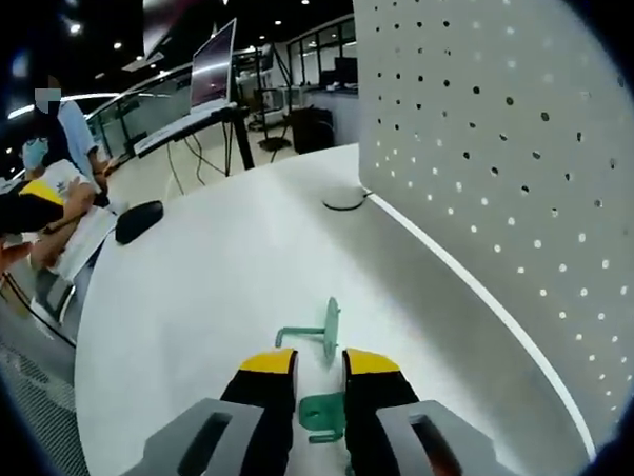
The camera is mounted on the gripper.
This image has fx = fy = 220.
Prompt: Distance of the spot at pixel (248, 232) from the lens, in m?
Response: 0.241 m

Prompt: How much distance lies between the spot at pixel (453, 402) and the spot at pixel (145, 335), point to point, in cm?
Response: 25.0 cm

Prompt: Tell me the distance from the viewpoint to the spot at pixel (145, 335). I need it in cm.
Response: 14.3 cm

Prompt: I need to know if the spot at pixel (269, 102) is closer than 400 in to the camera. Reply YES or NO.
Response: YES

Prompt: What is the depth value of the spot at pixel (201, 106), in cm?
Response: 52.7 cm

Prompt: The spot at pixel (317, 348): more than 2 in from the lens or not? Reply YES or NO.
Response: YES

